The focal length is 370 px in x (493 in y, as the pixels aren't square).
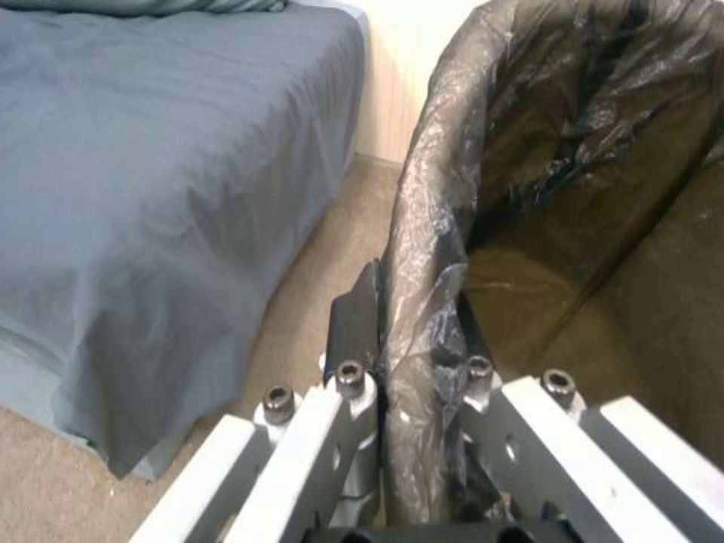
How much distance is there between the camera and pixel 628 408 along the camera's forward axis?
0.273 ft

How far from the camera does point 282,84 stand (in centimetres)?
54.3

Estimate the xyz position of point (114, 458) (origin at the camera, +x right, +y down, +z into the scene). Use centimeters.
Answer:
(-23.3, 13.1, 34.3)

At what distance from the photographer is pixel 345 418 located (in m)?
0.091

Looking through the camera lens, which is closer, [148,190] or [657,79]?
[657,79]

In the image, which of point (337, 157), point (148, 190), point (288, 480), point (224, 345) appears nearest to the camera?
point (288, 480)

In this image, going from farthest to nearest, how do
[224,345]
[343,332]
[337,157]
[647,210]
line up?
[337,157], [224,345], [647,210], [343,332]

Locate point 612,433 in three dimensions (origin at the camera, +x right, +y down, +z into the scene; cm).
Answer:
(5.7, 2.7, 8.1)

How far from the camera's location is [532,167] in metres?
0.184

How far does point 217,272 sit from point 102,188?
119 mm

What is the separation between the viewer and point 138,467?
1.541ft

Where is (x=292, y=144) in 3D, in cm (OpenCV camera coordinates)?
(-10.0, -14.4, 54.3)

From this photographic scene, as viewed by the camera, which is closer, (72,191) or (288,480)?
(288,480)

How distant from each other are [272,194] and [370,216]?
421mm

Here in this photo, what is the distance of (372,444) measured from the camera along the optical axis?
0.097 meters

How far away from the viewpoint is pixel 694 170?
0.558ft

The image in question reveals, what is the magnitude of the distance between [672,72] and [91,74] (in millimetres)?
621

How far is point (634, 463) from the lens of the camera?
0.076 metres

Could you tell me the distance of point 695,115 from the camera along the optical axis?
15.5cm

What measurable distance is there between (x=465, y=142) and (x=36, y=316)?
34.4 cm

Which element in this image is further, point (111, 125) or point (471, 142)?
point (111, 125)

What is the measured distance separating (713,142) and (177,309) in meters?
0.392

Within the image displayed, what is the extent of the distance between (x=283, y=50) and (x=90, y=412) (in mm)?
500
